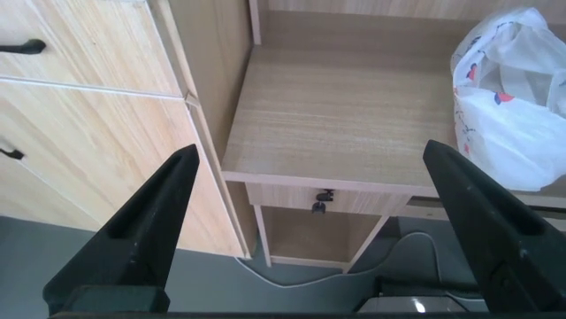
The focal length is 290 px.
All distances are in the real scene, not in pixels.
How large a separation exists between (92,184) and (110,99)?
347mm

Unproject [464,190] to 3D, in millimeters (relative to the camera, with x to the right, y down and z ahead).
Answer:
(63, 8, 100)

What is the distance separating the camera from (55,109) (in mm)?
452

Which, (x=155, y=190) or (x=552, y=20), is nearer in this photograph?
(x=155, y=190)

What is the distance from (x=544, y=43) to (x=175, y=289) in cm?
118.4

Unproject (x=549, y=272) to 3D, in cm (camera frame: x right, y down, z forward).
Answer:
(6.5, 2.5, 7.0)

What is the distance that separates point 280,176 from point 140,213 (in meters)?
0.361

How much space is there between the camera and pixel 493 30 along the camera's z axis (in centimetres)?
47.9

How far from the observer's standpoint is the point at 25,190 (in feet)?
2.612

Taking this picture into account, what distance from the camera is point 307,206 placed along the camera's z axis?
1.770 feet

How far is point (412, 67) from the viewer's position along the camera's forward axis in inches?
23.49

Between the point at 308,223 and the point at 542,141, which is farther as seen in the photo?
the point at 308,223

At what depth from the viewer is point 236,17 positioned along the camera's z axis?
20.63 inches

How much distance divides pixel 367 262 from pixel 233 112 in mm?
788

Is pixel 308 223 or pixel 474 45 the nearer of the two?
pixel 474 45

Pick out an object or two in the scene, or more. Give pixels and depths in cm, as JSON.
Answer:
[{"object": "bag", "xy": [508, 97], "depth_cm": 38.2}]

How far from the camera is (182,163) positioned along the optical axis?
11.3 centimetres

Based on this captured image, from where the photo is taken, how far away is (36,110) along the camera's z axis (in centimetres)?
46.2
